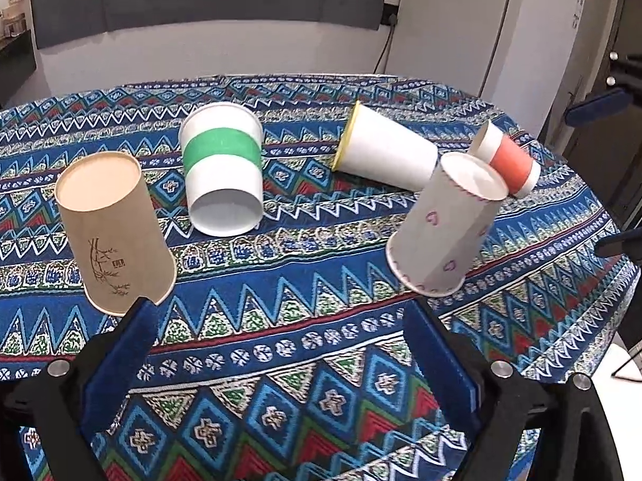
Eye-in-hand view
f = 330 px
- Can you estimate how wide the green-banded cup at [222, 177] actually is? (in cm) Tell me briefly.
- Around 5.8 centimetres across.
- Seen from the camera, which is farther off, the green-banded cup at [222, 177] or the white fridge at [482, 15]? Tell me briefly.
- Probably the white fridge.
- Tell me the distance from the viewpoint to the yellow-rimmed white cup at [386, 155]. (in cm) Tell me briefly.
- 28.3 centimetres.
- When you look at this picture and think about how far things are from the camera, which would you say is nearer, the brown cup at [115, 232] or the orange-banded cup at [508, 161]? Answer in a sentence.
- The brown cup is closer.
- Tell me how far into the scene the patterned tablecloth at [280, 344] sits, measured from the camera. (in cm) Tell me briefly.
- 18.8 centimetres or so.
